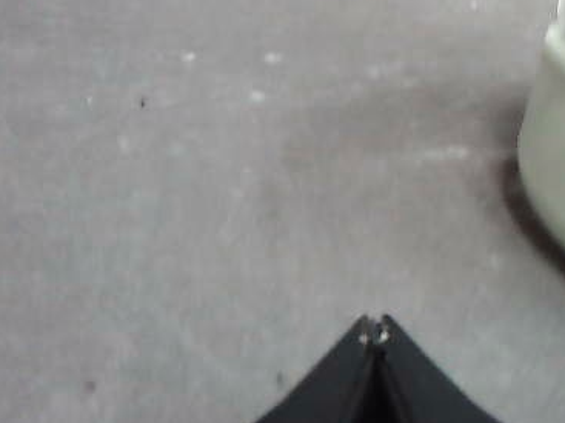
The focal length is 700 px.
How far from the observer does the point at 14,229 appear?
362mm

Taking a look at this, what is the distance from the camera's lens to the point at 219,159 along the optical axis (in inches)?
16.69

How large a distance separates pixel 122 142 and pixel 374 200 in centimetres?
15.8

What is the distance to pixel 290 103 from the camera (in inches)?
19.27

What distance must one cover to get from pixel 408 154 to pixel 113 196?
17.8 centimetres

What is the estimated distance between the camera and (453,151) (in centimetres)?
44.4

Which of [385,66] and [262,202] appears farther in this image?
[385,66]

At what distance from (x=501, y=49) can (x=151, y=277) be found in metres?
0.398

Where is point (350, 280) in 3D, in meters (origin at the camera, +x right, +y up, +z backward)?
(0.032, -0.033, -0.335)

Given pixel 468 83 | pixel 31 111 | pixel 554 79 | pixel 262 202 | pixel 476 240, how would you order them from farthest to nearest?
1. pixel 468 83
2. pixel 31 111
3. pixel 262 202
4. pixel 476 240
5. pixel 554 79

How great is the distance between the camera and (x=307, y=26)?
2.017ft

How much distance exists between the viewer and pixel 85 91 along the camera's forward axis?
0.491m

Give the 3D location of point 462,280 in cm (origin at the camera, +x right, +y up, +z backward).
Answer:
(8.8, -3.4, -33.6)

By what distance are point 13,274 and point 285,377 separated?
136mm

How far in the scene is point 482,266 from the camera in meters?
0.346

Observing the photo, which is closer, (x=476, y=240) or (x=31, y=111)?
(x=476, y=240)

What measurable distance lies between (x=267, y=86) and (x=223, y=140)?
8.6 centimetres

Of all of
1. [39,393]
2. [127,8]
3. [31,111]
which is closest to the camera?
[39,393]

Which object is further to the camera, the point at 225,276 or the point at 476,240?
the point at 476,240

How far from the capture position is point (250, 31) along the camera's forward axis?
0.601m

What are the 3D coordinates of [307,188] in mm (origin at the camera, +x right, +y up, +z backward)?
(14, 13, -402)

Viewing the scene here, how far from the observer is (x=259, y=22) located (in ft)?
2.032

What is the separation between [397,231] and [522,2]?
44.9cm
